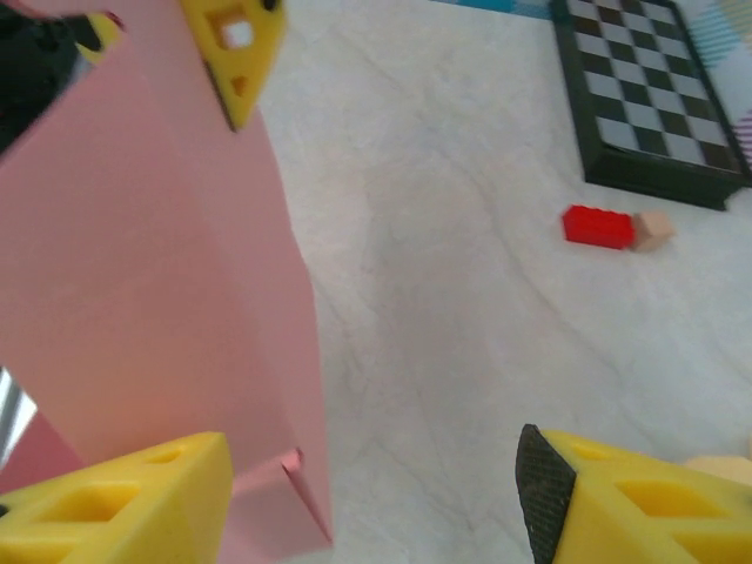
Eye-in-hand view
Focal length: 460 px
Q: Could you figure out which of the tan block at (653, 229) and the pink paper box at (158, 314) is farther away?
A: Farther: the tan block
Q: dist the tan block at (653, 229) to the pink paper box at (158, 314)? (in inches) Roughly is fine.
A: Best guess: 19 in.
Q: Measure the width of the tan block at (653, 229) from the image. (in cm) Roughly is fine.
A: About 4 cm across.
